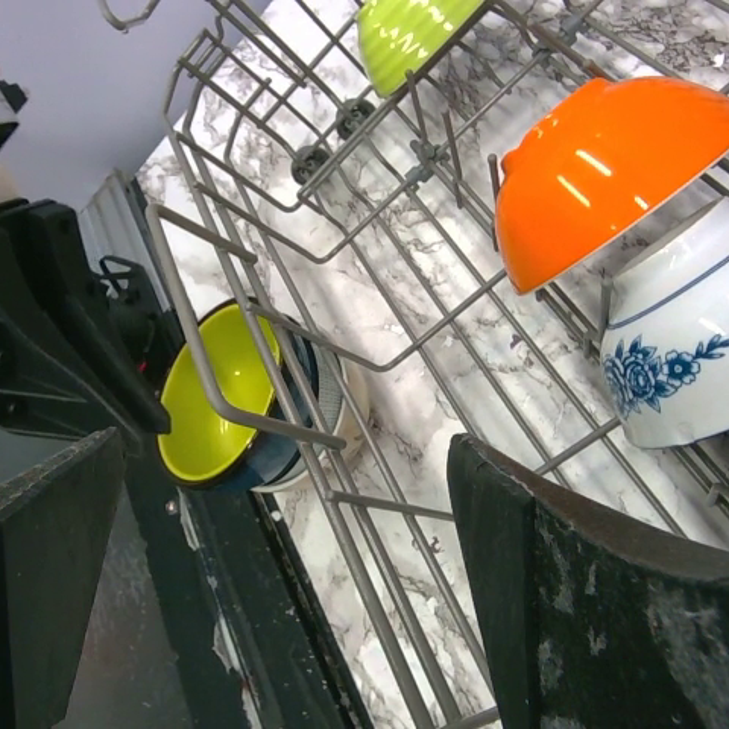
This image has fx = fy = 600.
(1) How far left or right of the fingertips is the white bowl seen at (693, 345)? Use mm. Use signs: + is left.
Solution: -135
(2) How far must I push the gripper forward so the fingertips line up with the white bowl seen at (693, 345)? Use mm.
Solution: 50
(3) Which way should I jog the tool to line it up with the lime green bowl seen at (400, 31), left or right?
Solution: right
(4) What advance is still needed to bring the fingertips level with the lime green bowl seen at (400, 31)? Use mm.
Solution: 306
